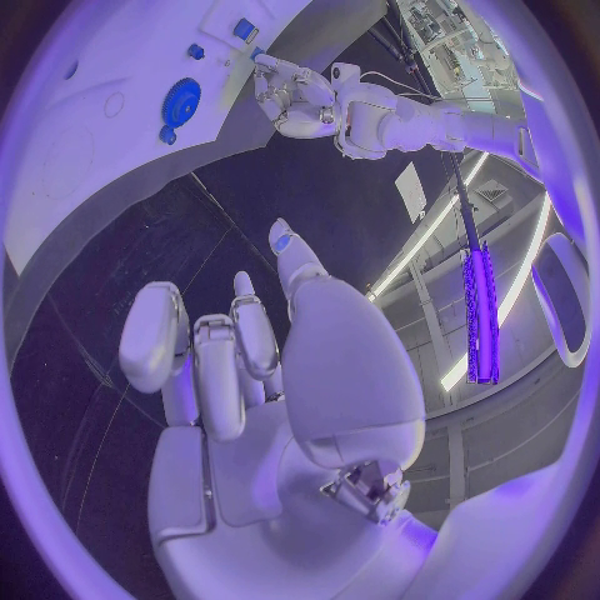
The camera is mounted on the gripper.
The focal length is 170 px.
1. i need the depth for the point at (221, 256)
About 79.6 cm from the camera.
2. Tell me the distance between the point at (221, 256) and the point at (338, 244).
Around 68.6 cm, point to point.
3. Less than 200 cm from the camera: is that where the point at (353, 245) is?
yes
